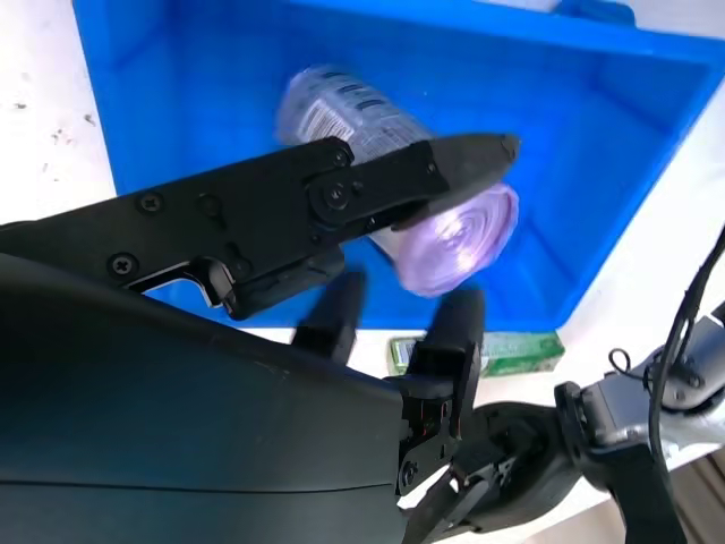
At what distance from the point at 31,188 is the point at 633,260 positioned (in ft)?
1.510

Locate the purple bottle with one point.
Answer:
(436, 227)

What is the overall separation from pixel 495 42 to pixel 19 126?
24.8cm

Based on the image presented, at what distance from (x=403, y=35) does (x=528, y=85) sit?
0.266ft

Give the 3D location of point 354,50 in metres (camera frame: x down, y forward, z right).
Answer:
(-0.113, 0.225, -0.009)

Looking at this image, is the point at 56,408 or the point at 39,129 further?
the point at 39,129

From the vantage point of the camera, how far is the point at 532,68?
0.815 feet

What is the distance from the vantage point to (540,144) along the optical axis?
0.933ft

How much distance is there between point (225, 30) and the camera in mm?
209

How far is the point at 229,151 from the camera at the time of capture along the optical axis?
0.815 feet

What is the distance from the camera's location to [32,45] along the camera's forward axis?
0.201 m

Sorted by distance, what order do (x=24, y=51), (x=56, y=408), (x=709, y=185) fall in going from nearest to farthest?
(x=56, y=408) < (x=24, y=51) < (x=709, y=185)

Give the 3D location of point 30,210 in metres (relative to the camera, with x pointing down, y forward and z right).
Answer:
(-0.036, 0.249, -0.193)

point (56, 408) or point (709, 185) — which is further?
point (709, 185)

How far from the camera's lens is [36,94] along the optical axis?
0.214 meters

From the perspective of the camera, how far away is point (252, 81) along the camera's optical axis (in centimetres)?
22.7

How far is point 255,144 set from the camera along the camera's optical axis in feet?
0.818

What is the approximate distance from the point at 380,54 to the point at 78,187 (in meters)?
0.180
